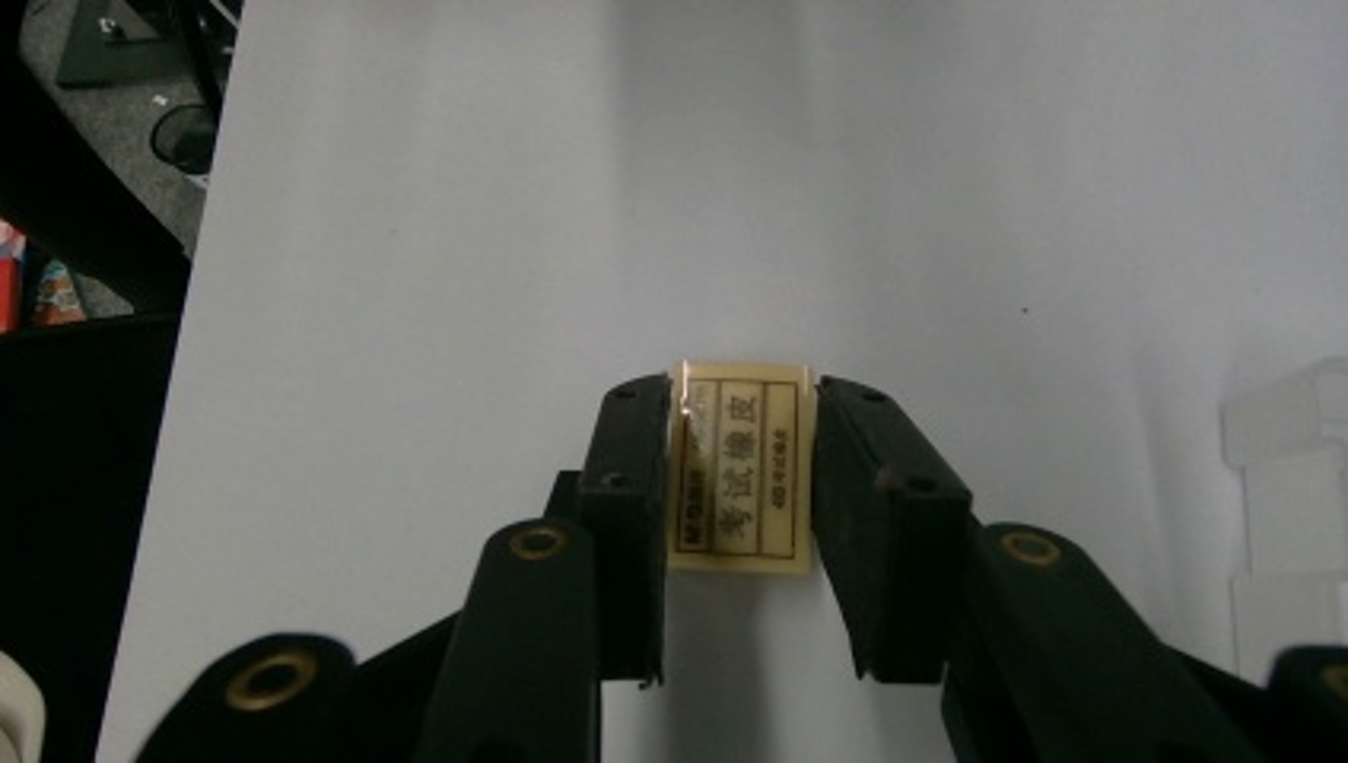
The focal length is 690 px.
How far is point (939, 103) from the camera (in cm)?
13.9
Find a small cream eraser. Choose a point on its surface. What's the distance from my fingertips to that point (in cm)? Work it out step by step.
Where the fingertips would meet: at (727, 421), depth: about 11.2 cm
Small cream eraser: at (742, 421), depth: about 9.5 cm
Forward = object depth - fingertip depth = 9.5 - 11.2 = -1.7 cm
Right of the fingertips: about 0.1 cm
Down from the fingertips: about -0.1 cm
Straight-line distance = sqrt(forward^2 + right^2 + down^2) = sqrt((-1.7)^2 + 0.1^2 + (-0.1)^2) = 1.7 cm
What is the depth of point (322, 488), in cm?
12.4
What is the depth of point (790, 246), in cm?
13.1
